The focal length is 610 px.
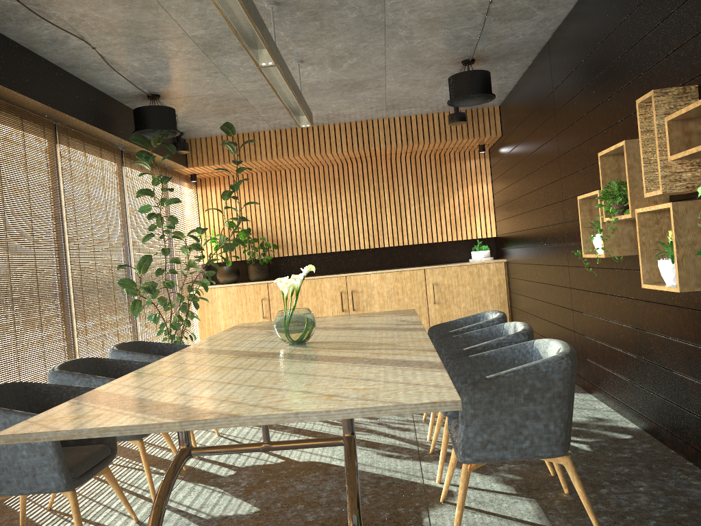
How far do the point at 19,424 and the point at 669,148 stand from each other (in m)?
3.42

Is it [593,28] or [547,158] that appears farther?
[547,158]

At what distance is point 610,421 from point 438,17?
3.66 m

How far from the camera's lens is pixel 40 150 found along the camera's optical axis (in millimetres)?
5600

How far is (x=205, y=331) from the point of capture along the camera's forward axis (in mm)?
9584

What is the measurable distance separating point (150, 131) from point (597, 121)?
4.46 m

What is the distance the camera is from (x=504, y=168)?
8766mm

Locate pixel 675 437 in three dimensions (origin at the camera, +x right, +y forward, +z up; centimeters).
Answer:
(217, 405, -116)

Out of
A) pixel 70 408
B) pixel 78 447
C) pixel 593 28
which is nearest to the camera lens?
pixel 70 408

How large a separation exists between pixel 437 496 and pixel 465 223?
6.70m

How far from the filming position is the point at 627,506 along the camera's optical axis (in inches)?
131

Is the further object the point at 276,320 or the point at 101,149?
the point at 101,149

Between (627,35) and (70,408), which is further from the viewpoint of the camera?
(627,35)

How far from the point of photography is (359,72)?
21.6 ft

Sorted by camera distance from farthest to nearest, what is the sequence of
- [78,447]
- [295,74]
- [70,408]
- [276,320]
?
1. [295,74]
2. [276,320]
3. [78,447]
4. [70,408]

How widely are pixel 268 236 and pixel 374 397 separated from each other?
8.12 m

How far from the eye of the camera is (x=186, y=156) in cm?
905

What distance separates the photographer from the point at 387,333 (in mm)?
4353

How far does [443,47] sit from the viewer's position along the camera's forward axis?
603 centimetres

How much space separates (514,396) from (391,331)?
1576mm

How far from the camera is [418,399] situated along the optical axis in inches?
90.8

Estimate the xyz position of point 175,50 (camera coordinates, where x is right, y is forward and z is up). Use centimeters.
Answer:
(-157, 544, 191)

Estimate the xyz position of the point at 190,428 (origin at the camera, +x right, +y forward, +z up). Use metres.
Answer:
(-0.61, 2.30, -0.63)
